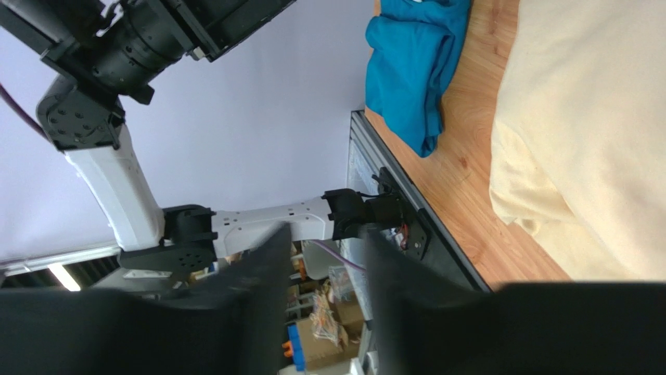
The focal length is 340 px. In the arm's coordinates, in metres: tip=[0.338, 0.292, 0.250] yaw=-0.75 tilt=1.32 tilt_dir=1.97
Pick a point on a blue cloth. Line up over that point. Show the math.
Blue cloth: pixel (414, 34)
Spot straight below the gripper: (622, 177)
Error right in the image ≈ -0.323 m
Error up in the image ≈ 0.057 m
Image right, in the arm's axes = (cos(yaw), sin(yaw)) = (cos(-0.75), sin(-0.75)) = (0.732, -0.682)
Image up, in the arm's axes = (-sin(yaw), cos(yaw)) = (0.682, 0.732)
Move = error right · image right + error up · image up = -0.323 · (0.732, -0.682) + 0.057 · (0.682, 0.732) = (-0.198, 0.262) m
New position = tip + move = (0.338, 0.292) + (-0.198, 0.262) = (0.140, 0.554) m
Length of the move = √((-0.198)² + 0.262²) = 0.328 m
Lined up before moving (within 0.02 m)? 0.328 ≥ 0.02, so no
